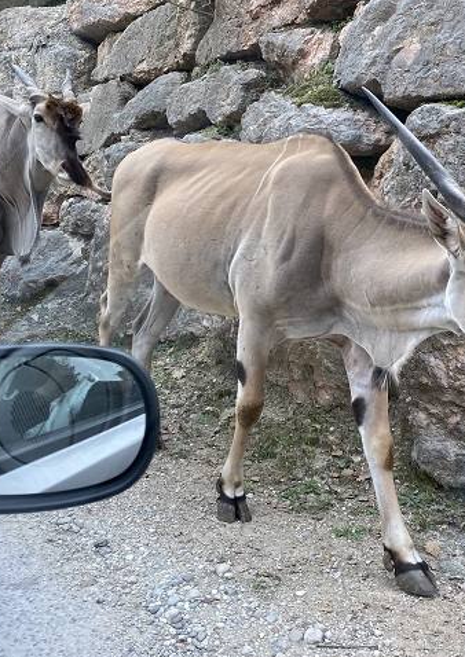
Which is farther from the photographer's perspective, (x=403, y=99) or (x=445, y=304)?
(x=403, y=99)

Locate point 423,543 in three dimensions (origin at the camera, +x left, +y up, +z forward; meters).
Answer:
(-0.87, -0.98, 3.81)

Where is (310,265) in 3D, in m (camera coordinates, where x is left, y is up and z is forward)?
(-0.37, 0.30, 3.93)

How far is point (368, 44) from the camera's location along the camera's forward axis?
499cm

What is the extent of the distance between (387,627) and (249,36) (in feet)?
15.5

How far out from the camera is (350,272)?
12.4 ft

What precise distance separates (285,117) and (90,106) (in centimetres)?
354

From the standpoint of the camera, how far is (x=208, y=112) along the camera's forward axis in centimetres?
644

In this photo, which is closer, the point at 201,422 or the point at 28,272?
the point at 201,422

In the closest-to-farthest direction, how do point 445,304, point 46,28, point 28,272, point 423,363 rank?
1. point 445,304
2. point 423,363
3. point 28,272
4. point 46,28

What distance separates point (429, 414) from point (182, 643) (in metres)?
1.78

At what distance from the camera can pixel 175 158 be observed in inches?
202

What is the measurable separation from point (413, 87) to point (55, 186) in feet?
15.0

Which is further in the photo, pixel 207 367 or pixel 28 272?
pixel 28 272

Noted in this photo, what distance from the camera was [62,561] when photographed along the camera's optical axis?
12.0 feet

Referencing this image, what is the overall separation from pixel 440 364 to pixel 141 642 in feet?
6.54

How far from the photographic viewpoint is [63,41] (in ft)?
30.1

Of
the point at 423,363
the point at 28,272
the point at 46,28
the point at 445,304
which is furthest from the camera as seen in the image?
the point at 46,28

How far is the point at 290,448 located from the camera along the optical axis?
4734 mm

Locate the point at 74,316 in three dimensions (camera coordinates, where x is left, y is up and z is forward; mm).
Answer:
(1299, 101, 6883)

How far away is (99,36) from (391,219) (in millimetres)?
6239

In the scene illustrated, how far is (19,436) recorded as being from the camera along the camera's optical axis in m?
2.05

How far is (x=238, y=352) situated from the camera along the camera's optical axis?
418 cm
